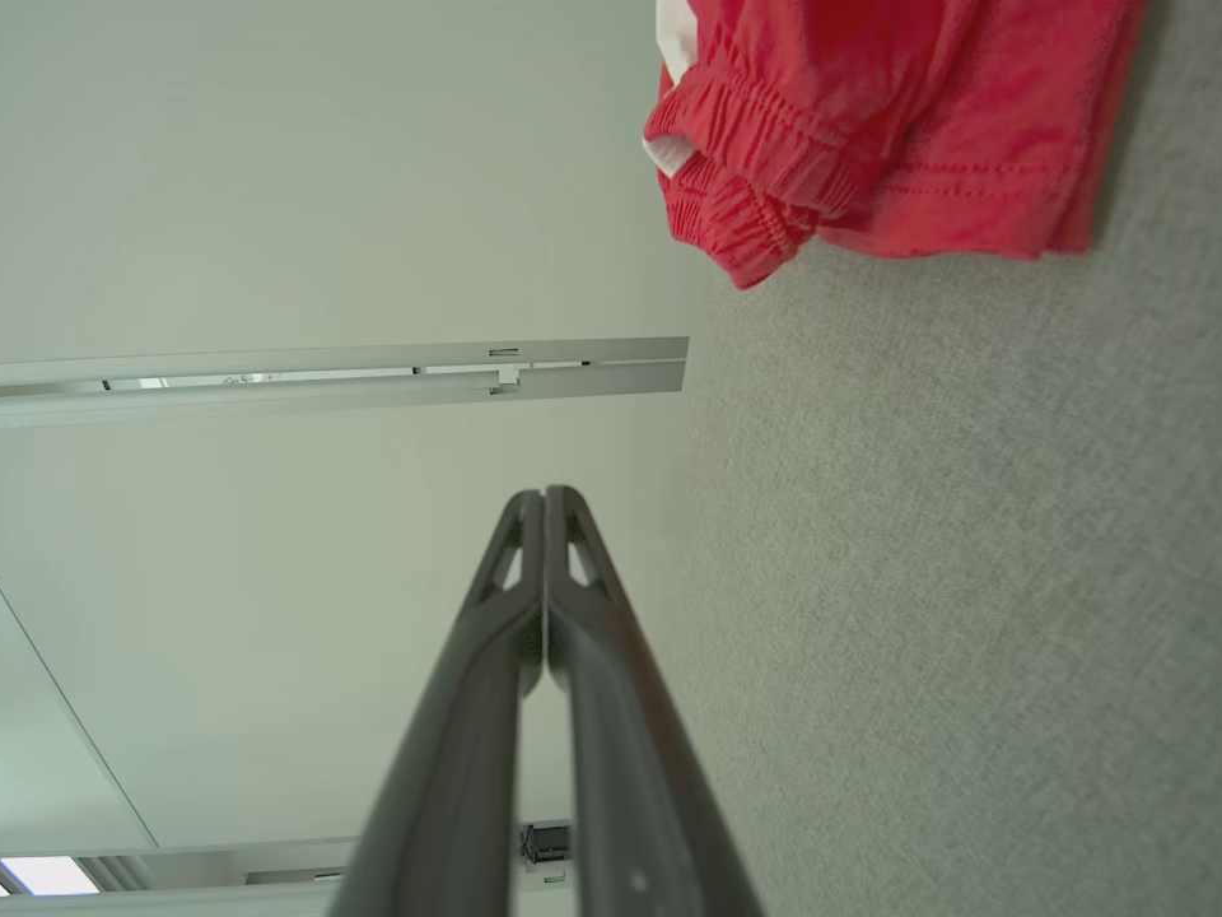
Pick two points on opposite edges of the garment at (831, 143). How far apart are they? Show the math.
Real span ≈ 12.6 cm
Edges: (644, 143), (1108, 143)
Span in pixels = 1108 − 644 = 464 px
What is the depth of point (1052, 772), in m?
0.14
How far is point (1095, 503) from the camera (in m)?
0.13
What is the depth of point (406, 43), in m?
0.60
